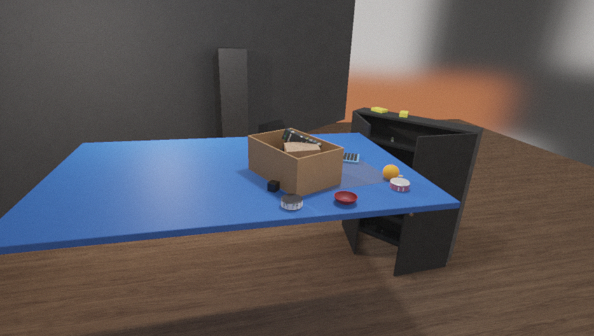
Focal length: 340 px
How far away from the viewer does the can at (291,201) sit (m)?
Answer: 1.3 meters
Looking at this photo, what's the depth of the box at (301,149) (m)?
Answer: 1.5 meters
For this image, determine the depth of the block at (273,185). Answer in m.
Answer: 1.4 meters
